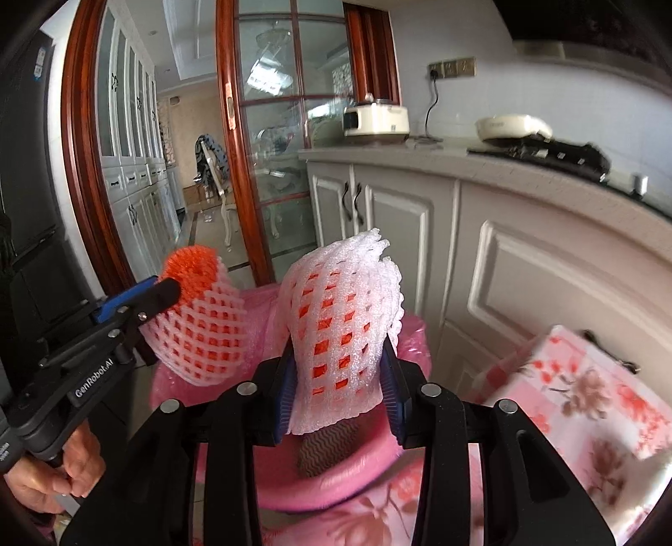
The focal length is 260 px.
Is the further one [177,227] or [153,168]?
[177,227]

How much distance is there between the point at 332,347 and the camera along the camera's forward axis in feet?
0.36

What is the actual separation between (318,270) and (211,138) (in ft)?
8.54

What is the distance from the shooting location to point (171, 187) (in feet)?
11.04

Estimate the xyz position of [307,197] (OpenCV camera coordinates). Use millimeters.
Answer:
(-162, -415, 1296)

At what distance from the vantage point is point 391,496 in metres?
0.15

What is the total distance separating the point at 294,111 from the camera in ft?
3.48

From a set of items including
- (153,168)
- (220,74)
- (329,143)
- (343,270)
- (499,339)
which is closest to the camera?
(343,270)

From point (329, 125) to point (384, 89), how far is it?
1.210 feet

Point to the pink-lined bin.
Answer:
[269,492]

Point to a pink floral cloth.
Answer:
(580, 403)

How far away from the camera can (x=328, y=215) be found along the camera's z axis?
3.273 feet

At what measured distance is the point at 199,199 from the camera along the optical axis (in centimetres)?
464.2

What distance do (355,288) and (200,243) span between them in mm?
2927

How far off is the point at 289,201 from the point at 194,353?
47.07 inches

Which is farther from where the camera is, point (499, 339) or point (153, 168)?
point (153, 168)

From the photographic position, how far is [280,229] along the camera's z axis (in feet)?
4.27

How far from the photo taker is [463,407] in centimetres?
7.2

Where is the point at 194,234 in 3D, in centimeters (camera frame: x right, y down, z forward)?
(-183.9, -55.8, 292.7)
